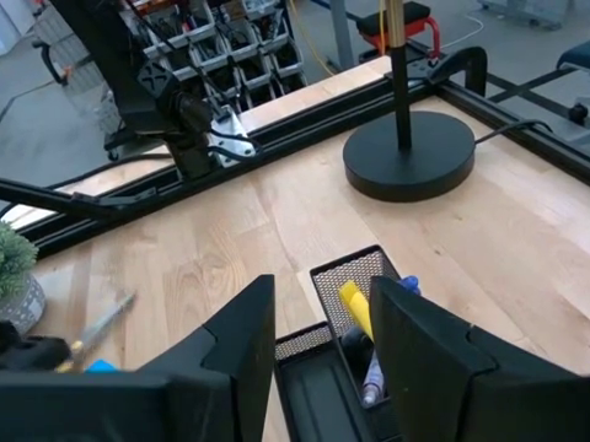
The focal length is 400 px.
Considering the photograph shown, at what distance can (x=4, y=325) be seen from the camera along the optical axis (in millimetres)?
302

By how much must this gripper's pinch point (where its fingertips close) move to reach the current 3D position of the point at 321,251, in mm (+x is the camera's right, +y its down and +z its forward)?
(21, 13, 317)

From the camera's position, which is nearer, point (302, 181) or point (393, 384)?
point (393, 384)

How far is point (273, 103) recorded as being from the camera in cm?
69.0

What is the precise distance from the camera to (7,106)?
3930 mm

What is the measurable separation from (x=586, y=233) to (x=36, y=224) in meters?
0.675

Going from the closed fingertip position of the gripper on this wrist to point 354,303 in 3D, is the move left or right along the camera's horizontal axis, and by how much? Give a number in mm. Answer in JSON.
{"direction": "right", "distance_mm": 28}

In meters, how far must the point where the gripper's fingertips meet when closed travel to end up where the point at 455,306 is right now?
0.272

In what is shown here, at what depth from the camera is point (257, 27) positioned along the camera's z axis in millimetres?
2004

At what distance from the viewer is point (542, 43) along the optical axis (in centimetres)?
233.2

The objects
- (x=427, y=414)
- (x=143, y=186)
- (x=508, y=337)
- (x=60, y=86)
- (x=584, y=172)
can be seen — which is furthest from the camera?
(x=60, y=86)

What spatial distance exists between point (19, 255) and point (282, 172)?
1.065 feet

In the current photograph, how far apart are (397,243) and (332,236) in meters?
0.070

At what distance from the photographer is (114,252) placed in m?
0.510

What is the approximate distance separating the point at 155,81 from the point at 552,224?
17.67 inches

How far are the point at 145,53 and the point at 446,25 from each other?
294.8cm

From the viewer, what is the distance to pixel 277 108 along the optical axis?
67.4 cm

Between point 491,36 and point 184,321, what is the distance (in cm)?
285.9

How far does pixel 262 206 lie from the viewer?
1.652 ft

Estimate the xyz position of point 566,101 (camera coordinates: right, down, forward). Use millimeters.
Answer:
(1263, -559, 1880)

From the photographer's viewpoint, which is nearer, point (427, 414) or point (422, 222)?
point (427, 414)

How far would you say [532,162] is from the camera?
444 millimetres

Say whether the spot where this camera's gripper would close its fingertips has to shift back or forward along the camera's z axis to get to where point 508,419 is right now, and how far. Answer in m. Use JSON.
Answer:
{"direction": "back", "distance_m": 0.059}

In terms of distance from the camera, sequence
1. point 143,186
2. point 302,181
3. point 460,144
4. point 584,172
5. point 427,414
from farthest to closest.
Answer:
point 143,186 → point 302,181 → point 460,144 → point 584,172 → point 427,414

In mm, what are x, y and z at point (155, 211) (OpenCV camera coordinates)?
(-197, -13, 552)

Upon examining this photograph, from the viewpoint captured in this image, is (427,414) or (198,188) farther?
(198,188)

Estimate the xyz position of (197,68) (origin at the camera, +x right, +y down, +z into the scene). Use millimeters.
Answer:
(-485, -757, 1948)
